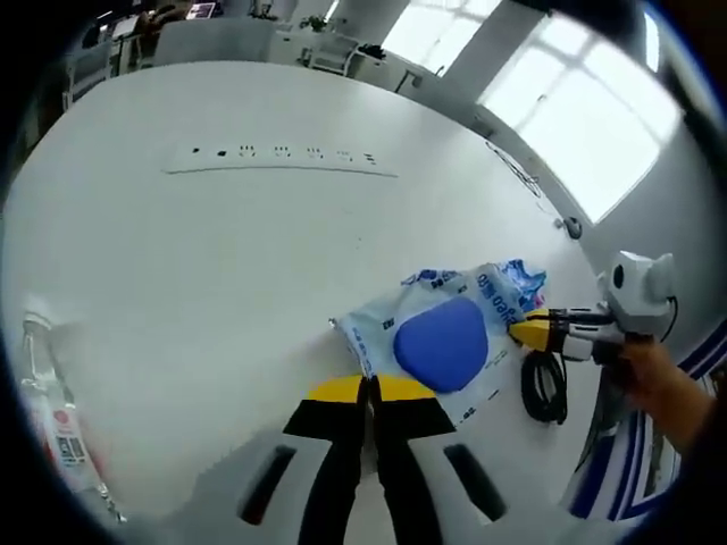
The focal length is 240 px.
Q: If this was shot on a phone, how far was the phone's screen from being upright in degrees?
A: 49
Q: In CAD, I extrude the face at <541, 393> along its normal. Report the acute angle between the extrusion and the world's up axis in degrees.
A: 12
